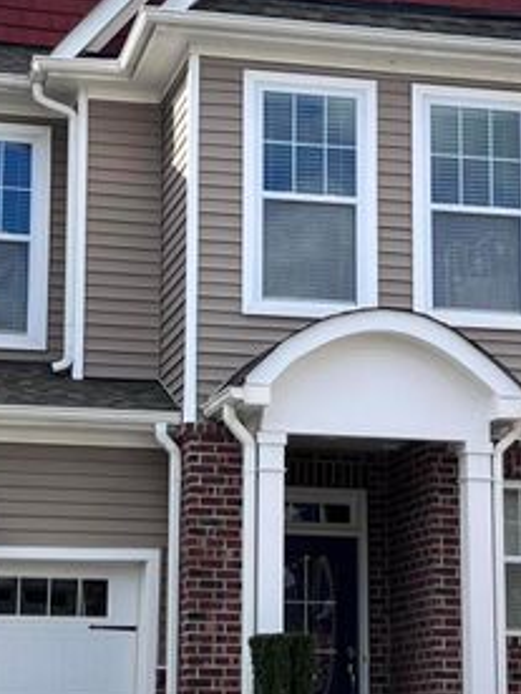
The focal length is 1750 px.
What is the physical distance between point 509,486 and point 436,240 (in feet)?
6.82

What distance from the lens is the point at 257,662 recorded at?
12475 millimetres

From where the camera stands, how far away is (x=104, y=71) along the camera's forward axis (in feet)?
48.7

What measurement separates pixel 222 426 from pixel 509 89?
3.83 metres

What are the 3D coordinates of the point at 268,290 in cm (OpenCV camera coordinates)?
(6, -45, 1388)

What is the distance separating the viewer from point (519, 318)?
1427 cm

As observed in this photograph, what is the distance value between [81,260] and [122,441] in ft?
6.16

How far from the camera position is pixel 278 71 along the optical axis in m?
14.1

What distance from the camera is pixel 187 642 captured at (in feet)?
42.9

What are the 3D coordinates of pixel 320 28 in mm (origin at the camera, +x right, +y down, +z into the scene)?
(481, -2537, 13941)

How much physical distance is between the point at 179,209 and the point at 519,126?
2.93 meters

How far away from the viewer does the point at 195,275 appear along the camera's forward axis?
13.7 metres

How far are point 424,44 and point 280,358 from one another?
9.99 feet

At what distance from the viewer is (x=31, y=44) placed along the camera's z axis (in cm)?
1649

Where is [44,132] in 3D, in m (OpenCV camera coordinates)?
(-1.93, -1.92, 15.58)

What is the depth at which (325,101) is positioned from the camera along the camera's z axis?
46.8 feet

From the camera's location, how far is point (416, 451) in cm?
1437

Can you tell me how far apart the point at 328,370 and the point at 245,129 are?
2.12 m
